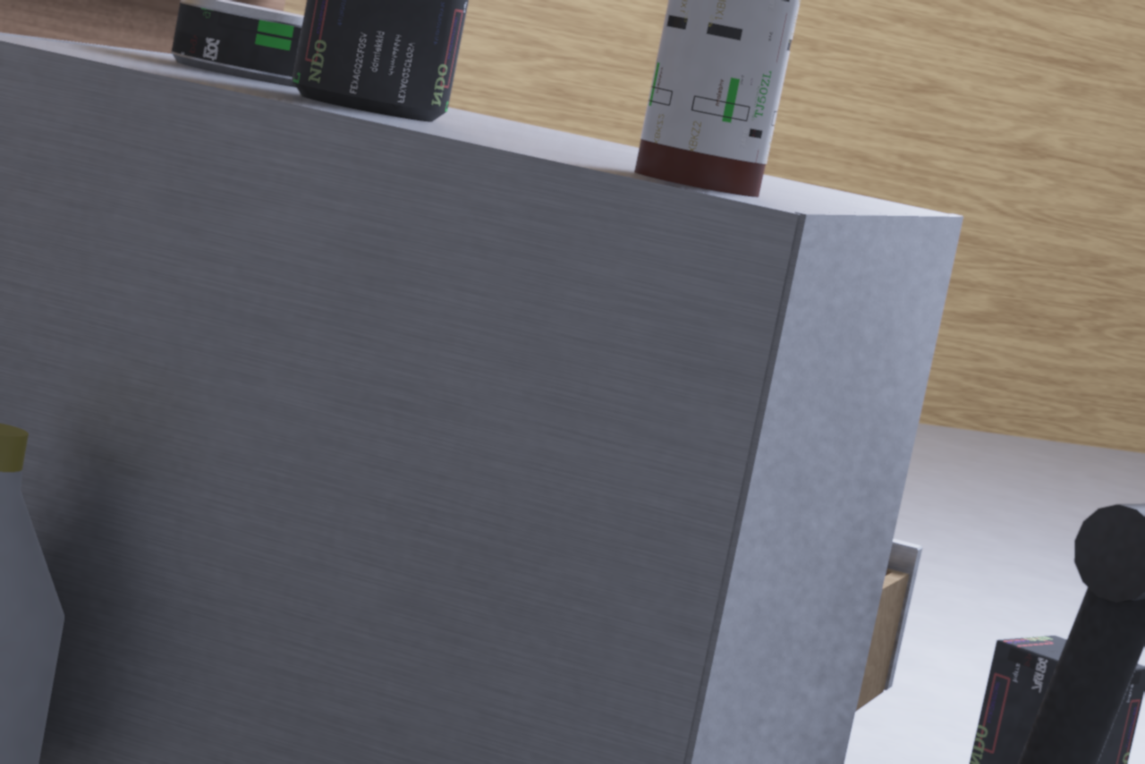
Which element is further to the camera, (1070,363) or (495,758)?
(1070,363)

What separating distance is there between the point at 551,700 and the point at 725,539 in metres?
0.11

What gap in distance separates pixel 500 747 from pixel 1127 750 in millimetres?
710

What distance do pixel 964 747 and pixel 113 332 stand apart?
49.47 inches

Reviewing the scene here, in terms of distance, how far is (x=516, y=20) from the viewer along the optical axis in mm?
4072

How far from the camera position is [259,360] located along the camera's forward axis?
1.19m

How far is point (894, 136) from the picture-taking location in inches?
173.46

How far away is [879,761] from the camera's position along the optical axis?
7.198 feet

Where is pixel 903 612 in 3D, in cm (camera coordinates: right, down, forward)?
(19.0, 13.2, 155.1)

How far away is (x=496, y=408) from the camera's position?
1157 millimetres

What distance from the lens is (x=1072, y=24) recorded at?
451.5 cm

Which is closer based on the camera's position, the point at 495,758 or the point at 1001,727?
the point at 495,758

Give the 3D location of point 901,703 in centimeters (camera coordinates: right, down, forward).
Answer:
(29.4, 28.7, 241.9)

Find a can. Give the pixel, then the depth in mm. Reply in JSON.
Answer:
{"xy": [237, 39], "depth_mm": 1342}

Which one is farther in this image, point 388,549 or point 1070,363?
point 1070,363

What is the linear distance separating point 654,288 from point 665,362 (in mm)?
31

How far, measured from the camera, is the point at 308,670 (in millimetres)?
1193

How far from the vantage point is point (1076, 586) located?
323.0 cm
